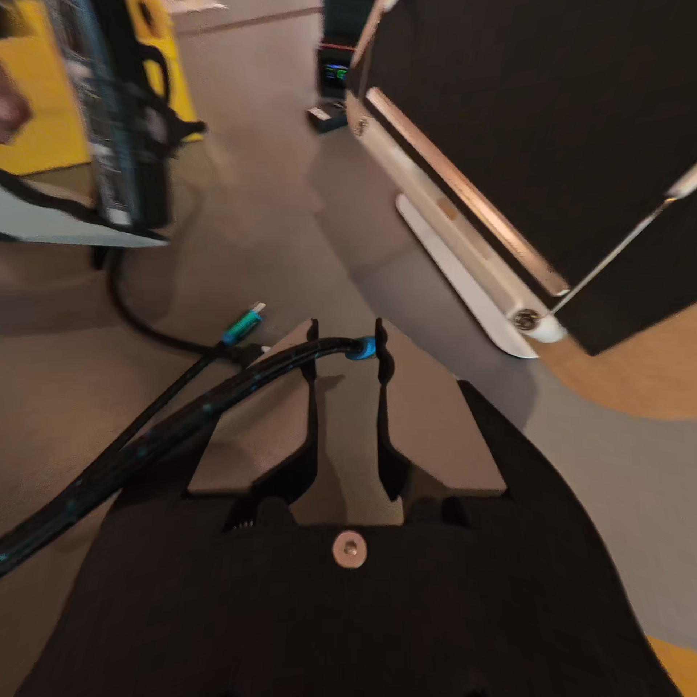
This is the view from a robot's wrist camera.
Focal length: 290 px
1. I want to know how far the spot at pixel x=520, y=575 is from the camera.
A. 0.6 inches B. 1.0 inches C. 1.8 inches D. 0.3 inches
C.
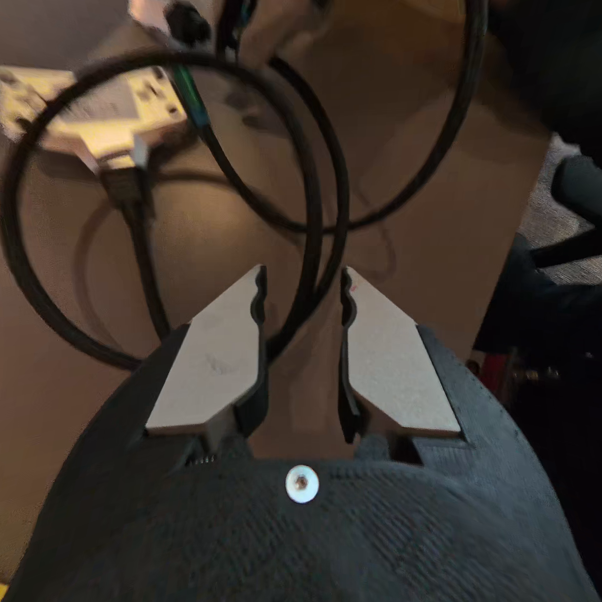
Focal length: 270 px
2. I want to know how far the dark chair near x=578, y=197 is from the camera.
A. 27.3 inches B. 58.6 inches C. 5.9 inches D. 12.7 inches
D.
